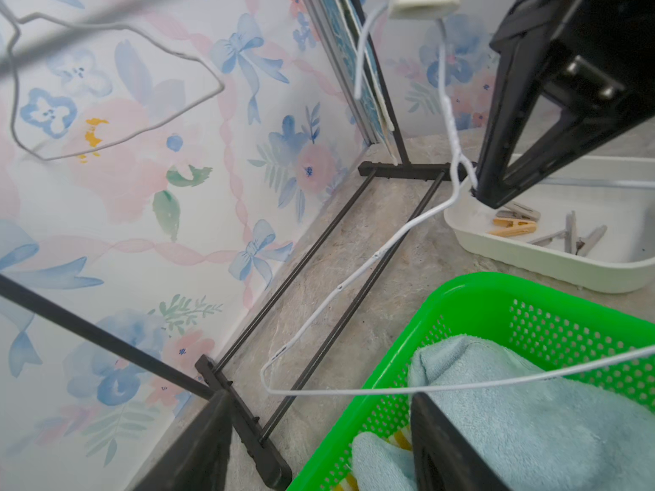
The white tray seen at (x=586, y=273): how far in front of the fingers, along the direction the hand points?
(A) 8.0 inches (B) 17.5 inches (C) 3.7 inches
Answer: (A) 8.0 inches
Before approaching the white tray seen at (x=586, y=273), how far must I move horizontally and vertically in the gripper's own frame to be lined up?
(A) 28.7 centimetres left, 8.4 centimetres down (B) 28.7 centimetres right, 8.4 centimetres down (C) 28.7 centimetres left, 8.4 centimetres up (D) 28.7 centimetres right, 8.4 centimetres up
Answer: (B) 28.7 centimetres right, 8.4 centimetres down
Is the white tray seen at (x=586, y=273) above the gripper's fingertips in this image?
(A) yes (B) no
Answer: (A) yes
